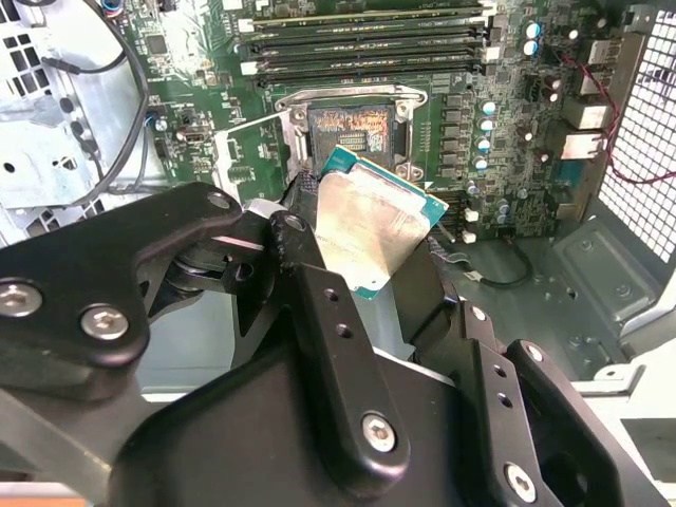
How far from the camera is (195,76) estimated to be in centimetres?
27.6

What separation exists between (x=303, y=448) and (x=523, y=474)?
0.04 meters

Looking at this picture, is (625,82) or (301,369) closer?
(301,369)

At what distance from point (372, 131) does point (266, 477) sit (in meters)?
0.26

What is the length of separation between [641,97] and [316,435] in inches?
10.51

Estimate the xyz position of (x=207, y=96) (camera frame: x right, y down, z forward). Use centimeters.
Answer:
(-8.7, -10.5, 28.4)

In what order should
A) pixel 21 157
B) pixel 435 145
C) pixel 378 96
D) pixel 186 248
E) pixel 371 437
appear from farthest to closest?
pixel 435 145
pixel 378 96
pixel 21 157
pixel 186 248
pixel 371 437

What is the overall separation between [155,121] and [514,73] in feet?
0.81

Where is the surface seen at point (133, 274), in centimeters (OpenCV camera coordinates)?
(-3.5, 0.4, 7.3)

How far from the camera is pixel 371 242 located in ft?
0.48

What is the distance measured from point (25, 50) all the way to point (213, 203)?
261 millimetres

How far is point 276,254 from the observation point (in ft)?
0.34

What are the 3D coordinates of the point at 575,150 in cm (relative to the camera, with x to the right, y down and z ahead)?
(15.5, -6.6, 27.0)

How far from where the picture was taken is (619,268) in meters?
0.24

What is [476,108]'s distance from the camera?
284 mm

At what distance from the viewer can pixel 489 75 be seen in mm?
271

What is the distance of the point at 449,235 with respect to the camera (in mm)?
338

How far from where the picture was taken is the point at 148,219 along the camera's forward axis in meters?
0.09

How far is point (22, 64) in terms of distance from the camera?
0.26 m

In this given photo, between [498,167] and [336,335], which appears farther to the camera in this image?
[498,167]

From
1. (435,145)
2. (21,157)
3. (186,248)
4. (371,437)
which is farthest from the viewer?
(435,145)

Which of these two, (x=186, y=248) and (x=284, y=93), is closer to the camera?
(x=186, y=248)

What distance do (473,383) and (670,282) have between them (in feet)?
0.59
